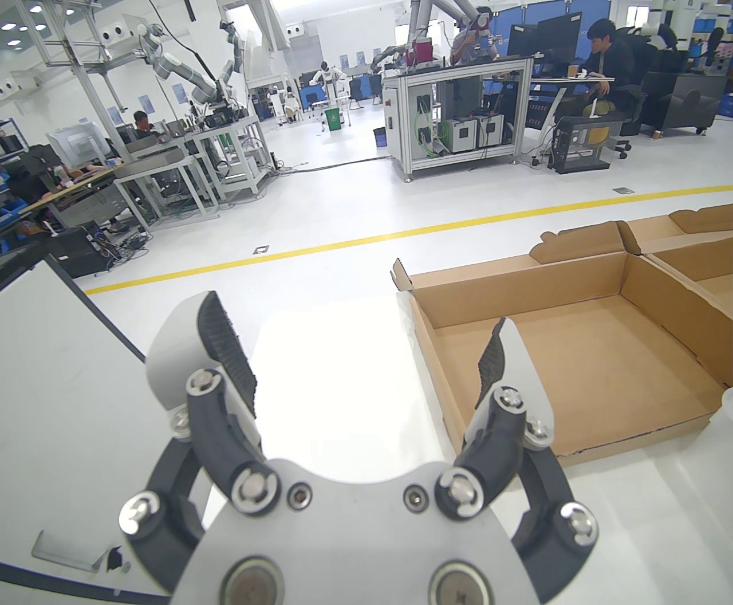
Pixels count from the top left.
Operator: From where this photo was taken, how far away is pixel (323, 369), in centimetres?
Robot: about 39 cm
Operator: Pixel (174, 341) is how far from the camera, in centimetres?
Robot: about 8 cm
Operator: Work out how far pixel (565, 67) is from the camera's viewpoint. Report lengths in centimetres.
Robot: about 220 cm
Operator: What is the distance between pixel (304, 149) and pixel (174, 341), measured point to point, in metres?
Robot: about 5.84 m
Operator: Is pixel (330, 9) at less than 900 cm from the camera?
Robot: yes
